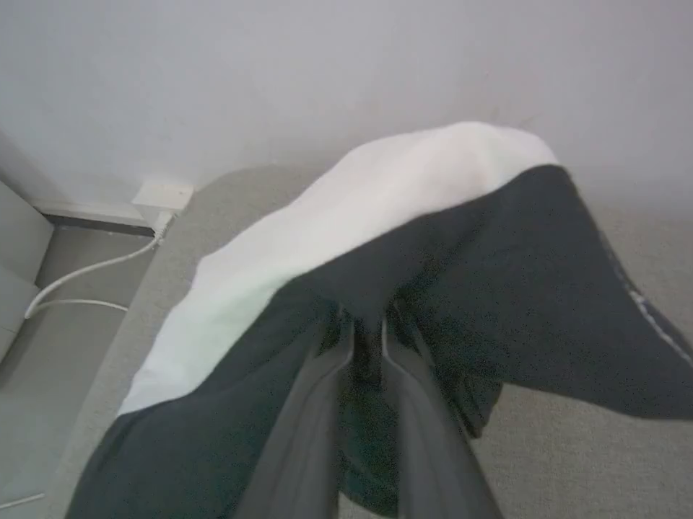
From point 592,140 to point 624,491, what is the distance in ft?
1.148

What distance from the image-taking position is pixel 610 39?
0.287 metres

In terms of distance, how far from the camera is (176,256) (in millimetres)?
317

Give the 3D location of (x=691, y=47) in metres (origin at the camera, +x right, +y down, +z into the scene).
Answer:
(0.302, -0.187, 0.271)

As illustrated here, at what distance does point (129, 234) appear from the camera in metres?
0.774

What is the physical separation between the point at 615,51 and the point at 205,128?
50.3 cm

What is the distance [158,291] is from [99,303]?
1.626 feet

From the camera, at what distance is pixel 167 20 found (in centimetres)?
39.0

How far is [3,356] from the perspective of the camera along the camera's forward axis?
0.674 metres

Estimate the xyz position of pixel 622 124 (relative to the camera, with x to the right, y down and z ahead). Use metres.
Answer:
(0.296, -0.146, 0.352)

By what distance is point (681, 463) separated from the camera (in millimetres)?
196

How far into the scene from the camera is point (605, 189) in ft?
1.413

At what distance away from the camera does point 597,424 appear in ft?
0.691

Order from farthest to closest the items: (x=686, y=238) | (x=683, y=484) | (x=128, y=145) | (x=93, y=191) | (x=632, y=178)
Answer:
1. (x=93, y=191)
2. (x=128, y=145)
3. (x=632, y=178)
4. (x=686, y=238)
5. (x=683, y=484)

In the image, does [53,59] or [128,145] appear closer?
[53,59]

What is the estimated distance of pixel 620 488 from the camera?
19.2cm

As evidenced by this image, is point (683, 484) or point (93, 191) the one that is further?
point (93, 191)

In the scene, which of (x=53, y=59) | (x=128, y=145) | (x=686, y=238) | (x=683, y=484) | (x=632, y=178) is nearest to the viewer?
(x=683, y=484)

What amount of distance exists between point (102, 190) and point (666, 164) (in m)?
0.931

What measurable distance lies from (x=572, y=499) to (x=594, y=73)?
0.359m

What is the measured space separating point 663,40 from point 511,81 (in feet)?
0.430

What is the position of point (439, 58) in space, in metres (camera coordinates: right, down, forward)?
(0.093, -0.203, 0.348)
